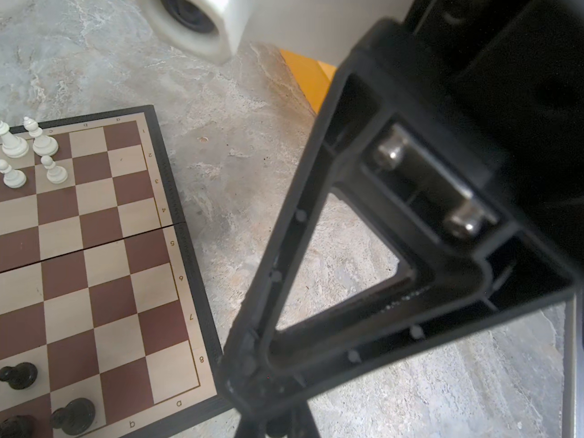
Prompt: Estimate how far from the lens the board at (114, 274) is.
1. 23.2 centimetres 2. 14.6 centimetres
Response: 1

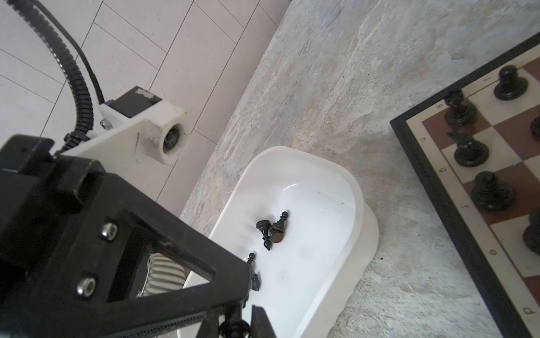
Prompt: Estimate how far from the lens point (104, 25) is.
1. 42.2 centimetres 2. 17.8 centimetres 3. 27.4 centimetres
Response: 1

